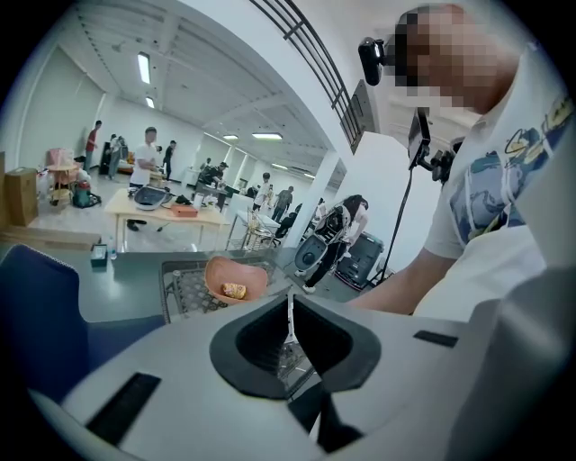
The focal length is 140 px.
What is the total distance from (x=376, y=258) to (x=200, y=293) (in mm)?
2817

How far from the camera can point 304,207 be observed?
3.012 meters

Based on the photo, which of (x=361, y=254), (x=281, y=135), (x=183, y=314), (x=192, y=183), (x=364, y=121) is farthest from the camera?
(x=192, y=183)

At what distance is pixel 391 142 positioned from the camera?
8.824ft

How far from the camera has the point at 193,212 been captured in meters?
1.350

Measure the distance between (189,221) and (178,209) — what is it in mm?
173

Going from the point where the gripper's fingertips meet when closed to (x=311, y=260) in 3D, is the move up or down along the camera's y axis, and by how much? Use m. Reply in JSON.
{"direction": "down", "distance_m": 0.338}

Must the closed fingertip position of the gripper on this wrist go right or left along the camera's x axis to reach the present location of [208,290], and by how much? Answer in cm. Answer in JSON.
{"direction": "left", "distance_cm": 33.1}

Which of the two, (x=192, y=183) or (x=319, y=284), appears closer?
(x=319, y=284)

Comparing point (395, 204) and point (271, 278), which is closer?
point (271, 278)

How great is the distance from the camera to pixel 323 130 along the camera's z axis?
2089 millimetres

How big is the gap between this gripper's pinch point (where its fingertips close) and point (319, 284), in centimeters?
226.0

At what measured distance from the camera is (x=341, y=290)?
225.4 centimetres

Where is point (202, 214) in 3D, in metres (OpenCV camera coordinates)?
(-1.101, -0.174, 1.547)

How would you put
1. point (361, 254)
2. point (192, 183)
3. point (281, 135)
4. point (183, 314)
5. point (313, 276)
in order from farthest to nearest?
point (192, 183), point (281, 135), point (361, 254), point (313, 276), point (183, 314)

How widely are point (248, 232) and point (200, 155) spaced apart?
5147mm

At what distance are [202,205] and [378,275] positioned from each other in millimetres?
3300

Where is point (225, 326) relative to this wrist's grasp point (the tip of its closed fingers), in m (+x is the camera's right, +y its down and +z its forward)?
(-0.042, -0.002, -0.052)

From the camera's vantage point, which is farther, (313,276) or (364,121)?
(364,121)

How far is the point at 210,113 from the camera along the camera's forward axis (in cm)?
316.3

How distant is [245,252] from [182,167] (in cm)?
531.8

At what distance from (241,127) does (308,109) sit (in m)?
3.193

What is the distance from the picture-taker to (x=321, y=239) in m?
1.593

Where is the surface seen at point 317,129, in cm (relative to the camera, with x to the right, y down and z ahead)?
(49.5, -181.1, 213.2)

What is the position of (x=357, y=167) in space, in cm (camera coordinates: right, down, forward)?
(178.2, -162.0, 319.0)

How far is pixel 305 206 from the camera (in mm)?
3001

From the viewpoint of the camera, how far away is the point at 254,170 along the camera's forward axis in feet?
18.590
